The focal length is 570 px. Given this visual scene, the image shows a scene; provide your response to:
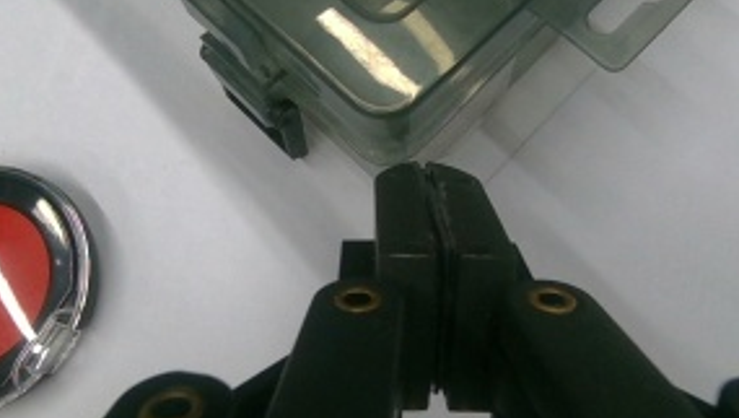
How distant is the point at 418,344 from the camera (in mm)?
78

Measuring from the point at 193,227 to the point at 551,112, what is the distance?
95 mm

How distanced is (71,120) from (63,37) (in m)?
0.027

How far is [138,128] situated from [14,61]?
4.7 cm

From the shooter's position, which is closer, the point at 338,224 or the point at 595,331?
the point at 595,331

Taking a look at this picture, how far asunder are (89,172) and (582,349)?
5.32 inches

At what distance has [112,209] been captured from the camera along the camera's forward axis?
0.148 meters

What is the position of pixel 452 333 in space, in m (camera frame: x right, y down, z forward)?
(0.011, 0.017, 0.078)

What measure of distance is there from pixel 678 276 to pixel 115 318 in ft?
0.442

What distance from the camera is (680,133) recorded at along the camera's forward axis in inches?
5.41

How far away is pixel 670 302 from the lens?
0.128m

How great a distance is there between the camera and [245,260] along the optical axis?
0.461ft

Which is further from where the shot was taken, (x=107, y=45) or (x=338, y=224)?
(x=107, y=45)

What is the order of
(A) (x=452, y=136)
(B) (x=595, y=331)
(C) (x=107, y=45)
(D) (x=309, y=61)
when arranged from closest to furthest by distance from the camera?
(B) (x=595, y=331), (D) (x=309, y=61), (A) (x=452, y=136), (C) (x=107, y=45)

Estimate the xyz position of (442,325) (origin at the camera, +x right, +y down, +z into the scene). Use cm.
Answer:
(1.0, 1.6, 7.9)

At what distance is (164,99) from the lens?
0.155m

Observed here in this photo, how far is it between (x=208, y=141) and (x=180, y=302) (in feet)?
0.139

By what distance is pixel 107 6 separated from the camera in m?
0.165

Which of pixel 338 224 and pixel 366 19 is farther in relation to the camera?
pixel 338 224

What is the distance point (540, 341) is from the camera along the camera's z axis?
63mm

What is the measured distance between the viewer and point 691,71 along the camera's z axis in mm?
141

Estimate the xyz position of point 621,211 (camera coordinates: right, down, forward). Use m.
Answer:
(0.060, 0.001, 0.134)

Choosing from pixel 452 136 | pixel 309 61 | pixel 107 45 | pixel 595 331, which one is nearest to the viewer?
pixel 595 331
